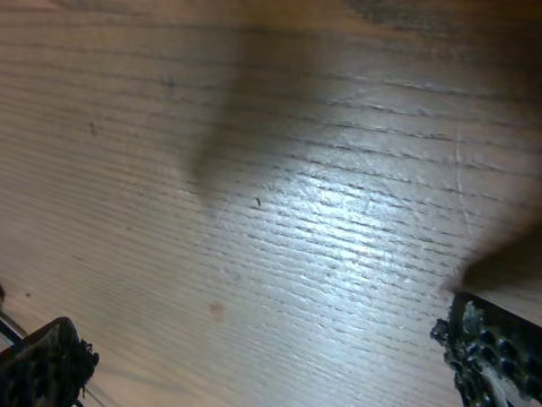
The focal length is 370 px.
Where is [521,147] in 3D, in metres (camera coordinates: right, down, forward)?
(0.053, -0.012, 0.081)

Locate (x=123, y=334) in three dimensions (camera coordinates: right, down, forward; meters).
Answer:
(-0.077, 0.068, 0.187)

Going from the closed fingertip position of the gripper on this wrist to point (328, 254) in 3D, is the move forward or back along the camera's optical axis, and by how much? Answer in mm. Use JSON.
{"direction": "forward", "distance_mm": 19}

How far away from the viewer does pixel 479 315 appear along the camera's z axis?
8.3 centimetres

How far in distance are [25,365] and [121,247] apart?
8.0cm

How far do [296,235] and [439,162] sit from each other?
0.045 m

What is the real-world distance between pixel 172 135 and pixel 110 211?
0.165 feet

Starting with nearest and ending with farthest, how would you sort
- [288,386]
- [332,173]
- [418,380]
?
[332,173] → [418,380] → [288,386]

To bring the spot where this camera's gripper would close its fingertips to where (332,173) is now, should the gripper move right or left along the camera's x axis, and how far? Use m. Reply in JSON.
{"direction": "right", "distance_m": 0.022}

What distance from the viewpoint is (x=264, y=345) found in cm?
14.8

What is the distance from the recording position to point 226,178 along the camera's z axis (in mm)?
112

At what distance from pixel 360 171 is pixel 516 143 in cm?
3.3

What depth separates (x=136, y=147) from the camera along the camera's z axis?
4.68 inches

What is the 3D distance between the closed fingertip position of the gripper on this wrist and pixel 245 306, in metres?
0.046

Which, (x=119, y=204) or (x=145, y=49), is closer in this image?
(x=145, y=49)

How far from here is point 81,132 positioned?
12.4cm

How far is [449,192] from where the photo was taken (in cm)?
9.1

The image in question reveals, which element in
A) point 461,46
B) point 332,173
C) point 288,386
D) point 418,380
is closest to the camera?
point 461,46

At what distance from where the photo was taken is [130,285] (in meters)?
0.162

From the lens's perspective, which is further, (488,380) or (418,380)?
(418,380)

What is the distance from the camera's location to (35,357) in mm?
75

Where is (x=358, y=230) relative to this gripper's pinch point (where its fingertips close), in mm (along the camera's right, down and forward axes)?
(30, -27, 10)

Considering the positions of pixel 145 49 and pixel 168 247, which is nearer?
pixel 145 49

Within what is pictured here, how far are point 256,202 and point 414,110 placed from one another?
0.051m

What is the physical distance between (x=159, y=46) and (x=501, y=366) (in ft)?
0.365

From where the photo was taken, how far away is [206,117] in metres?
0.104

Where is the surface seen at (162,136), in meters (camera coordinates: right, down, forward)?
(-0.034, -0.021, 0.113)
